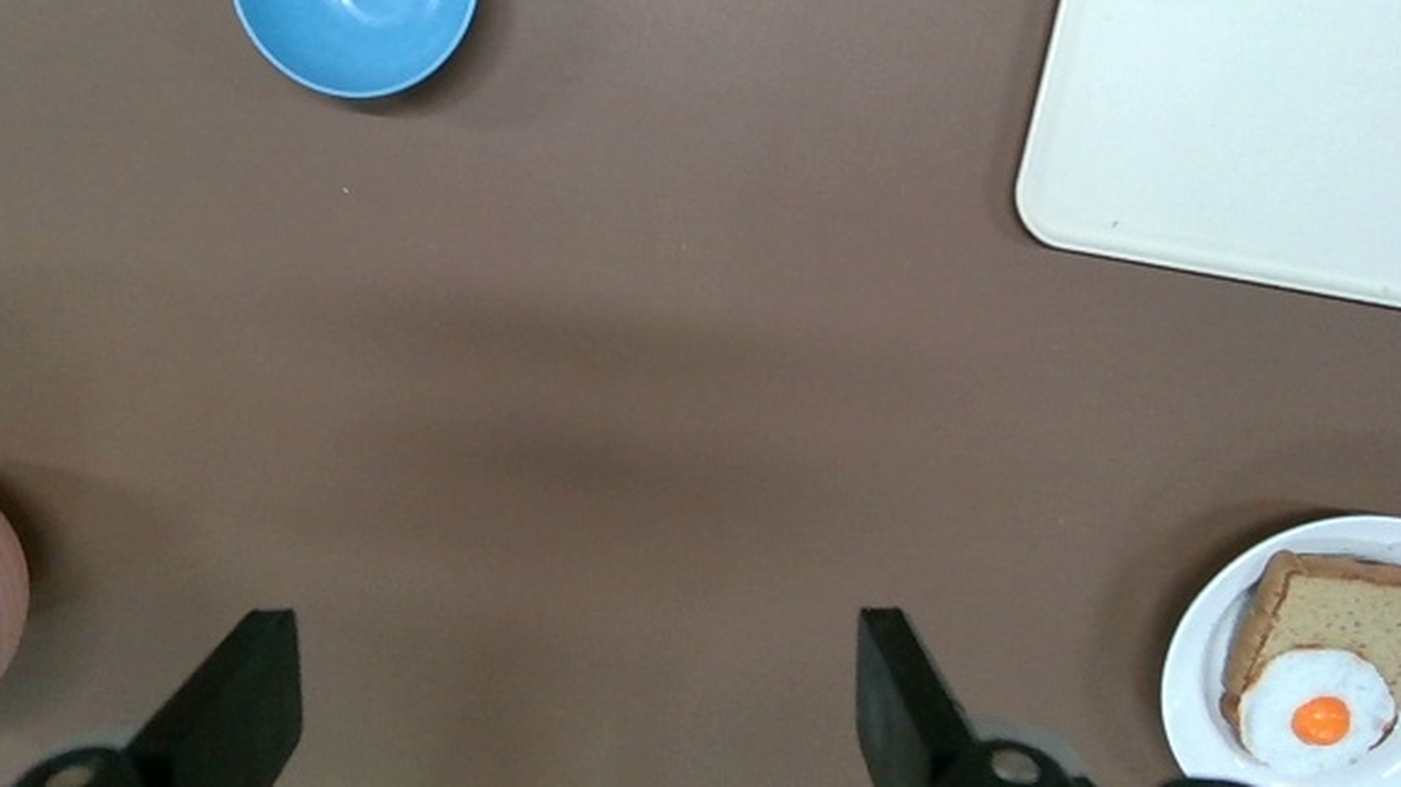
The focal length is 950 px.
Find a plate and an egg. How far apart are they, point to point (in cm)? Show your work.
Plate: at (1226, 101), depth ≈ 54.5 cm
Egg: at (1319, 705), depth ≈ 56.6 cm
Offset across the image ≈ 36.8 cm
Depth offset = 56.6 - 54.5 = 2.1 cm
Distance = sqrt(offset across the image^2 + depth offset^2) = sqrt(36.8^2 + 2.1^2) = 36.9 cm
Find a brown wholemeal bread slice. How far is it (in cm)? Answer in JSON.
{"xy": [1319, 600], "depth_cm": 54.9}
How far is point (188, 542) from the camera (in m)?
0.61
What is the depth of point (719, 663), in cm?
61.3
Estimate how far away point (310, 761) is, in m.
0.63
